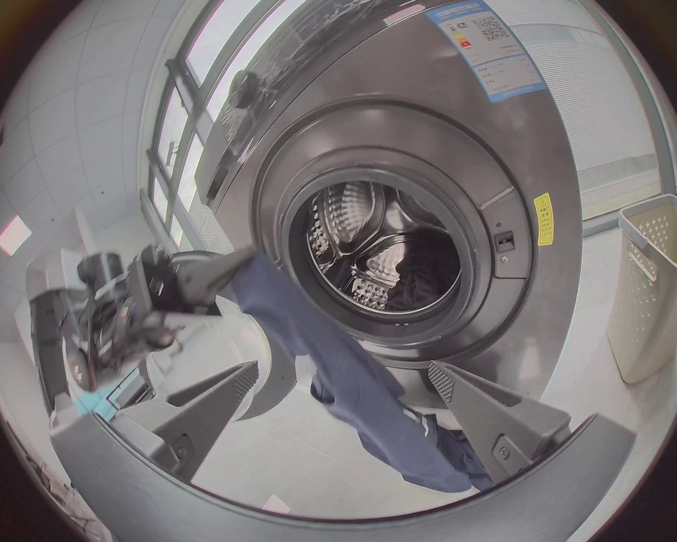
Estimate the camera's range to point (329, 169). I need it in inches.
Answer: Approximately 8.2 in.
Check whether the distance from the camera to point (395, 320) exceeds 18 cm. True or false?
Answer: true
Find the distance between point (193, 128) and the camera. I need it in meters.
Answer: 1.037 m, roughly.
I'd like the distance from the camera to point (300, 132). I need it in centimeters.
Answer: Somewhere near 19.2 cm.
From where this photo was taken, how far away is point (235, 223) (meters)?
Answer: Somewhere near 0.352 m.
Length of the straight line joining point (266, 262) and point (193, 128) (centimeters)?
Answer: Roughly 187.8 cm.
